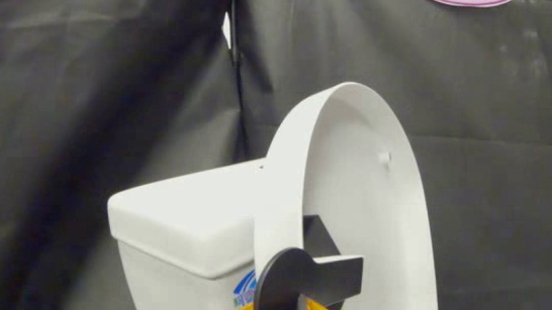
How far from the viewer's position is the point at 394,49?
599mm

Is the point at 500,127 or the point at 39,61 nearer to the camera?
the point at 39,61

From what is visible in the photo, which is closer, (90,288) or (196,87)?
(90,288)

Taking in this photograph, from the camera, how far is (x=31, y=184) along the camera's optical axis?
0.934 feet

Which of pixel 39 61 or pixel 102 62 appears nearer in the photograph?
pixel 39 61

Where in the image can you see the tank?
[185,229]

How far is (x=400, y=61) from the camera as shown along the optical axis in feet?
1.962

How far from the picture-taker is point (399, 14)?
1.920 ft

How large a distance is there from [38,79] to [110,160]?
161mm

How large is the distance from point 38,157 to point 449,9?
740mm

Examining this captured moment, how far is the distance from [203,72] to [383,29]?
366 mm

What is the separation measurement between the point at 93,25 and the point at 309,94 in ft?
1.416

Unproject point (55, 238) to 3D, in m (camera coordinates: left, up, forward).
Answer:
(0.260, -0.106, 0.313)

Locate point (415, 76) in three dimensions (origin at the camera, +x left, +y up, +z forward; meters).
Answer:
(-0.269, 0.181, 0.592)

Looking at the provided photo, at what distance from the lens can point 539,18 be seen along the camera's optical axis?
467 millimetres

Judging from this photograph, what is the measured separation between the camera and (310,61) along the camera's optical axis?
646mm

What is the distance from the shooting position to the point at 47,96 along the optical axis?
11.63 inches

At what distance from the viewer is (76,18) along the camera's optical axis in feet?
1.039
